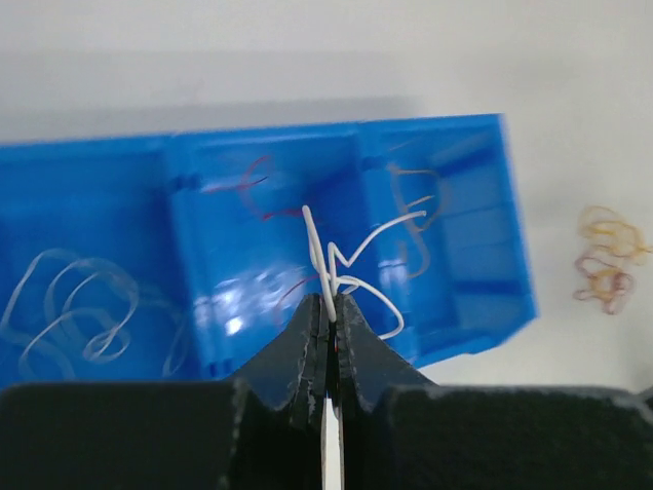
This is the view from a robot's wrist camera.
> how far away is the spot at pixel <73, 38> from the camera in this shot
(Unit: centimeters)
I'd estimate 40.5 centimeters.
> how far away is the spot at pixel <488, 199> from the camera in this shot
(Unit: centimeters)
I'd estimate 45.1 centimeters.
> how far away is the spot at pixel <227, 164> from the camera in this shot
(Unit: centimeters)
I'd estimate 37.0 centimeters.
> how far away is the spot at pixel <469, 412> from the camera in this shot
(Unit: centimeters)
I'd estimate 3.2 centimeters.
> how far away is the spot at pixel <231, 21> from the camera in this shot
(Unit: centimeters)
I'd estimate 45.9 centimeters.
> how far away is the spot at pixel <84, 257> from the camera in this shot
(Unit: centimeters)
I'd estimate 38.7 centimeters.
